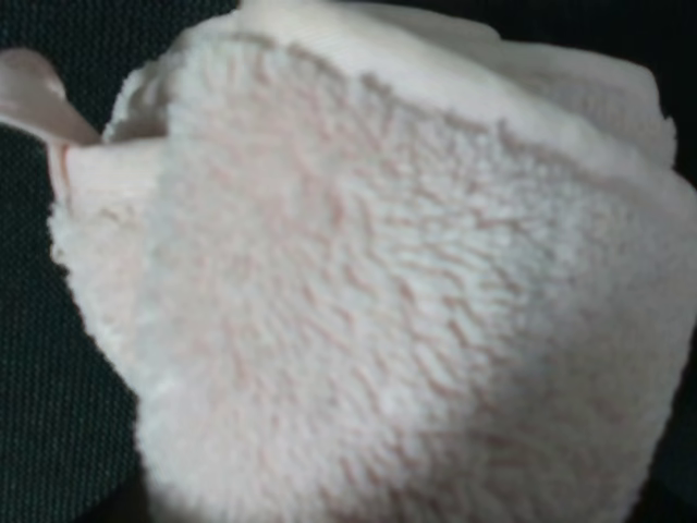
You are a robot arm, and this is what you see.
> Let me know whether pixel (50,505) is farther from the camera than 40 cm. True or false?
false
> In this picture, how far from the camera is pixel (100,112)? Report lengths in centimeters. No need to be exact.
15
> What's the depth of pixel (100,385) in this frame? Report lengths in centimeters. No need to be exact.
16
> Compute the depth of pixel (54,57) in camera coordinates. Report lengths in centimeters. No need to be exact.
15
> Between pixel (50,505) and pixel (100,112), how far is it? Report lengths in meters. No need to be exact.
0.10
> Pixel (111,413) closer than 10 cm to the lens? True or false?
false
